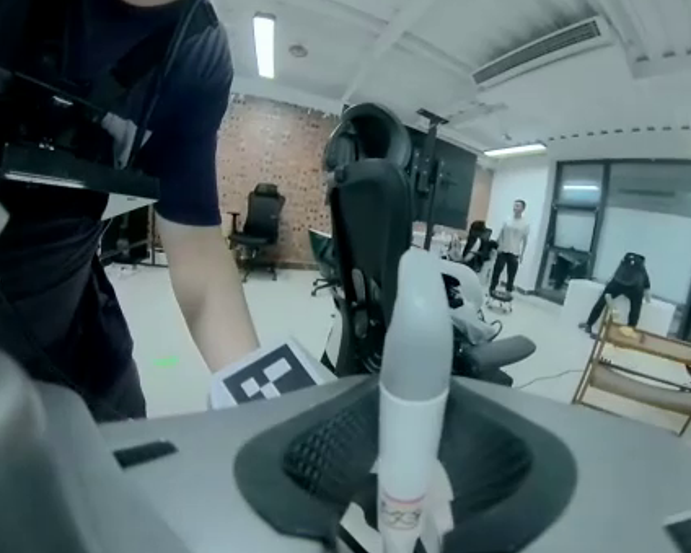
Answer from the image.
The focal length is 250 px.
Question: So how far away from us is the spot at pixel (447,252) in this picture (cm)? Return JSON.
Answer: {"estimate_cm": 352.5}

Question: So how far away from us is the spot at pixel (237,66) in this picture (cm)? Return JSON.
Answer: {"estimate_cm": 281.3}

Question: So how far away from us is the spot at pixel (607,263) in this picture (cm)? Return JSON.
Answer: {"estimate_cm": 240.3}

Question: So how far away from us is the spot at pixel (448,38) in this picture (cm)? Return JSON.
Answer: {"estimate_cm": 163.2}

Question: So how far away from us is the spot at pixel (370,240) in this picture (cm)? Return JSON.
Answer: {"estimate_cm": 56.2}

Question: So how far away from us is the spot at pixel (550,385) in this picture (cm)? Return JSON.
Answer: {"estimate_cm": 131.2}

